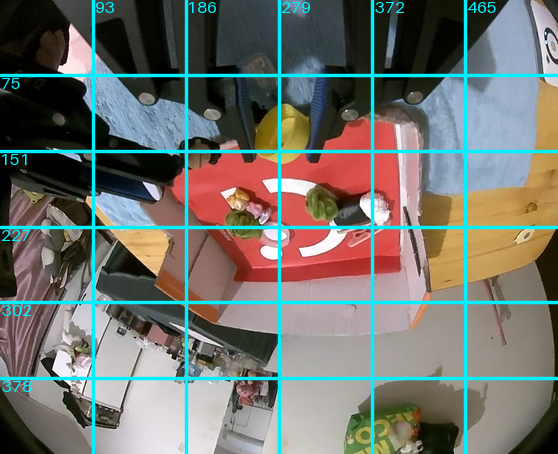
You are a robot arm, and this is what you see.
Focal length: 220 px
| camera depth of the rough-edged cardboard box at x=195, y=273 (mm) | 292 |
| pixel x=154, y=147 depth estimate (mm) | 223 |
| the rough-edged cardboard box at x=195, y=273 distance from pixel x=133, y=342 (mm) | 1810 |
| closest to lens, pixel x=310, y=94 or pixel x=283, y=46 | pixel x=283, y=46 |
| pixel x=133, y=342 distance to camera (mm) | 1380 |
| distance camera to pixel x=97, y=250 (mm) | 1966 |
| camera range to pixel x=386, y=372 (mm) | 861 |
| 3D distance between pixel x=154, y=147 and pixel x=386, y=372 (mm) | 1276 |
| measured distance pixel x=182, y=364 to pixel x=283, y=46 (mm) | 1582 |
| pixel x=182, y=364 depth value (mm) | 1138 |
